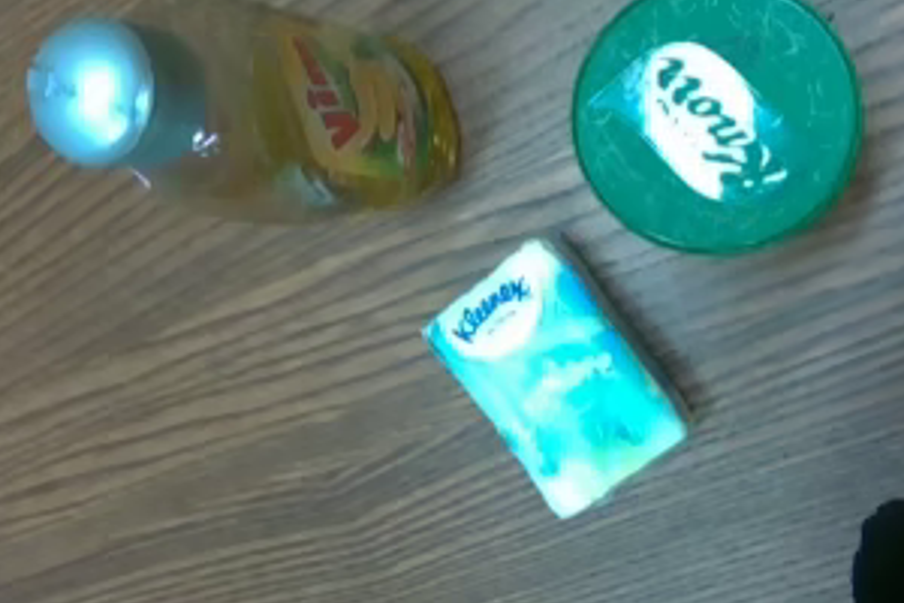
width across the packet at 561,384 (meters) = 0.05
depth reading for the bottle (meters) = 0.23
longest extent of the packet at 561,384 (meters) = 0.07
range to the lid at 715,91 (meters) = 0.22
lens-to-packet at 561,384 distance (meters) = 0.30
